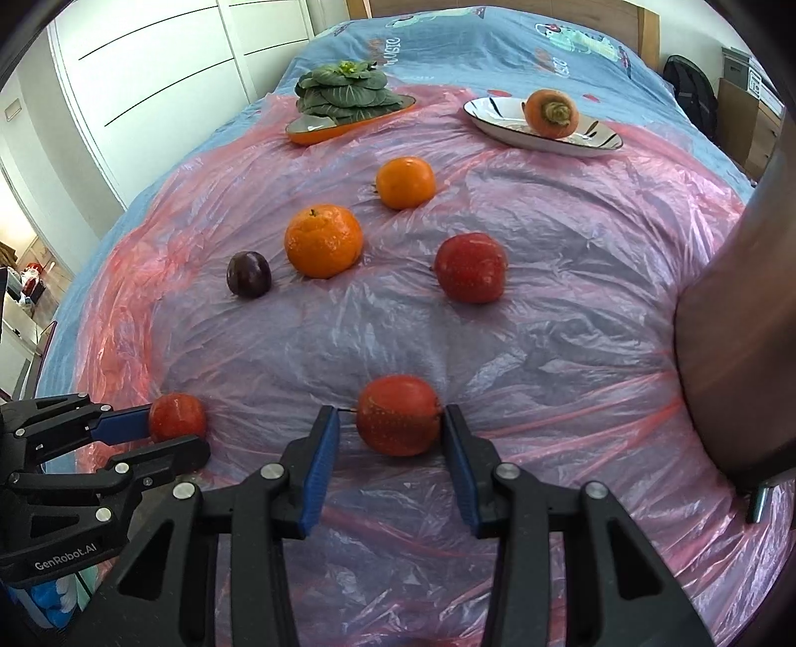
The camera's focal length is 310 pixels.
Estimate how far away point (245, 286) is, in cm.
16.5
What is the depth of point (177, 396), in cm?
12.3
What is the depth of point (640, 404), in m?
0.102
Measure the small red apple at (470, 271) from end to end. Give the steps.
True span ~ 3.3 cm
Endpoints: (470, 233), (470, 303)
Span in pixels = 303 - 233 = 70 px
